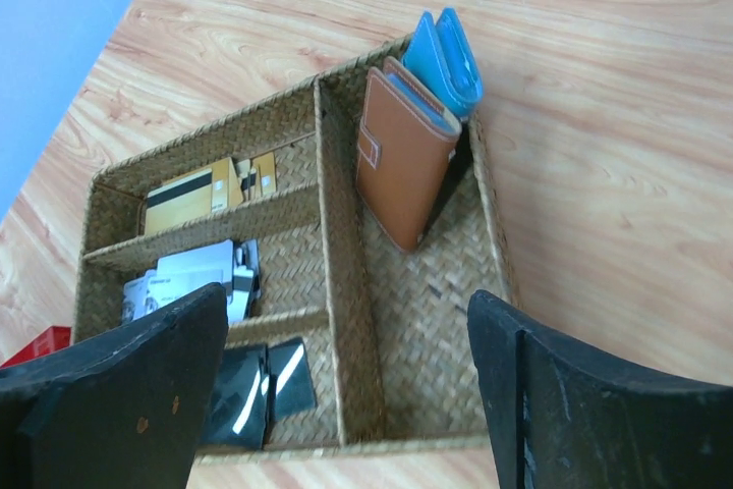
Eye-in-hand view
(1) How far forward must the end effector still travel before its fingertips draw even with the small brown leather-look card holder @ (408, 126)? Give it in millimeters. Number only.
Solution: 125
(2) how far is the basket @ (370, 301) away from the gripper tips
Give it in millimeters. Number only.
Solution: 161
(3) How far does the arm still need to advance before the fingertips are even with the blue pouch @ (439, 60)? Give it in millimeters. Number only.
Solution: 152
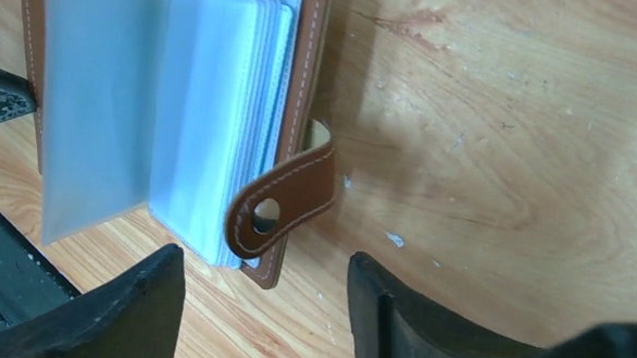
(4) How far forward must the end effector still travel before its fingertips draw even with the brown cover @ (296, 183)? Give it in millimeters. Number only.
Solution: 12
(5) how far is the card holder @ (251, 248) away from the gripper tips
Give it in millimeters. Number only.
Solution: 11
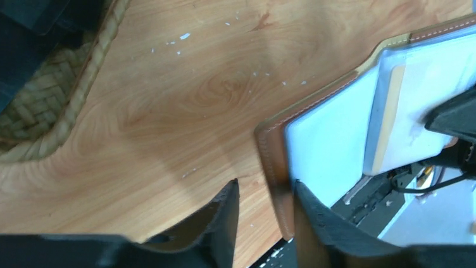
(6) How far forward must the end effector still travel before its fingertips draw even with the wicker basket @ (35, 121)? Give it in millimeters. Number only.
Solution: 29
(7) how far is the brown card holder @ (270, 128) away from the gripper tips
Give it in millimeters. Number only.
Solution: 40
